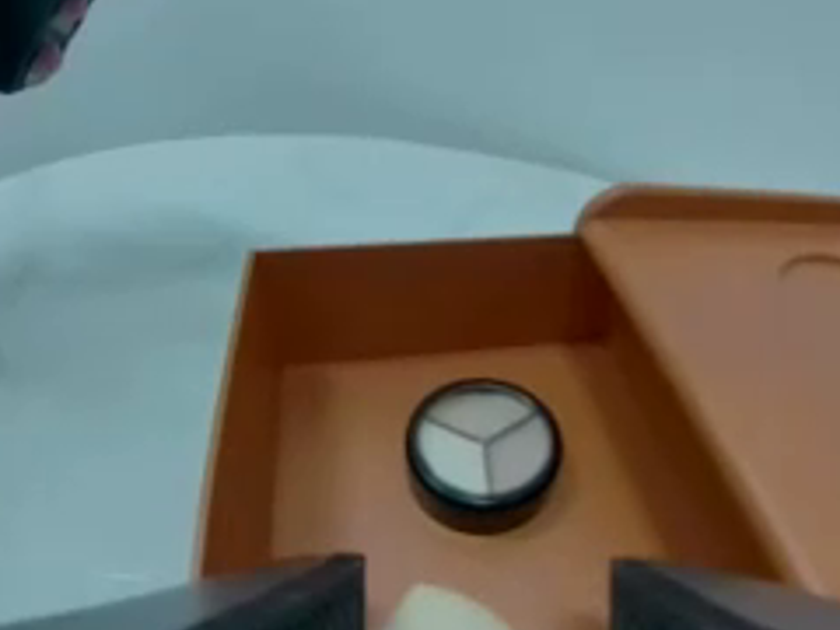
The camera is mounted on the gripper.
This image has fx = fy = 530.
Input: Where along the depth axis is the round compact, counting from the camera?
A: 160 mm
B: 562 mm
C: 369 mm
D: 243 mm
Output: A: 160 mm
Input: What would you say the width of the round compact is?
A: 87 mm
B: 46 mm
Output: B: 46 mm
